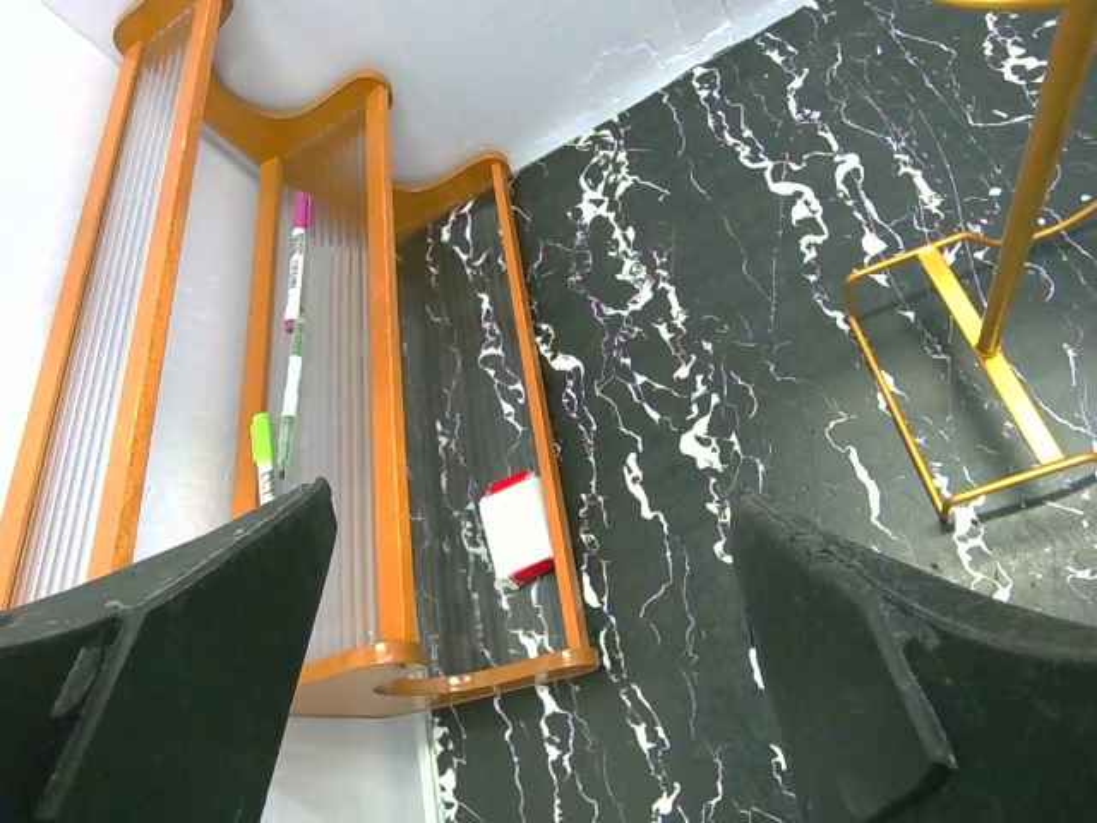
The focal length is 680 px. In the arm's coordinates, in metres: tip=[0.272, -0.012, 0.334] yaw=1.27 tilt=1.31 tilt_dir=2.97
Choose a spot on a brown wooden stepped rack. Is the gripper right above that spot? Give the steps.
Brown wooden stepped rack: at (71, 522)
Where the gripper would land: (764, 635)
Error right in the picture ≈ -0.263 m
Error up in the picture ≈ 0.035 m
Picture right, in the arm's axes = (cos(yaw), sin(yaw)) = (cos(1.27), sin(1.27)) = (0.296, 0.955)
Picture up, in the arm's axes = (-sin(yaw), cos(yaw)) = (-0.955, 0.296)
Move = error right × picture right + error up × picture up = -0.263 × (0.296, 0.955) + 0.035 × (-0.955, 0.296) = (-0.111, -0.241) m
Goal = tip + move = (0.272, -0.012) + (-0.111, -0.241) = (0.161, -0.253) m
Distance to move = √((-0.111)² + (-0.241)²) = 0.265 m
Lined up (within 0.02 m)? 0.265 ≥ 0.02, so no
